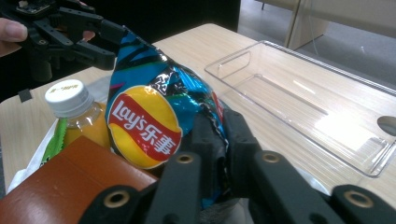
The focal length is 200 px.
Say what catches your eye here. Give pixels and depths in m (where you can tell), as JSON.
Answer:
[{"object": "brown box", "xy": [70, 177]}, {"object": "orange drink bottle", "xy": [70, 100], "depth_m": 0.155}, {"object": "clear plastic tray", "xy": [316, 107]}]

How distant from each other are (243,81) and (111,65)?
277mm

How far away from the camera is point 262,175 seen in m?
0.06

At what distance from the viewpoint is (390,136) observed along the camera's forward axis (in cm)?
31.4

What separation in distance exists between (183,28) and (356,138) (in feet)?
4.51

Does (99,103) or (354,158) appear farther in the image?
(354,158)

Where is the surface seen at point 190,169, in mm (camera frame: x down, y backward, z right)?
(18, -65, -2)

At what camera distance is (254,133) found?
331 mm

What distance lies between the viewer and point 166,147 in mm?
118

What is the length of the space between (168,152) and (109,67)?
0.545ft

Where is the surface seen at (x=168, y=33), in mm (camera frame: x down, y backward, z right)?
(-556, -1421, -206)

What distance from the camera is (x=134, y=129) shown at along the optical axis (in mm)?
128

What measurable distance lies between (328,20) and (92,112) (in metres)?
1.66

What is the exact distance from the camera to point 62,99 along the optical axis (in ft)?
0.50

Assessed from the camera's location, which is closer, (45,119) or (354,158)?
(354,158)

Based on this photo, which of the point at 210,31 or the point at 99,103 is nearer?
the point at 99,103

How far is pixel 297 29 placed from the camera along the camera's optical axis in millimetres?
1567

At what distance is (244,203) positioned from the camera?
0.791ft
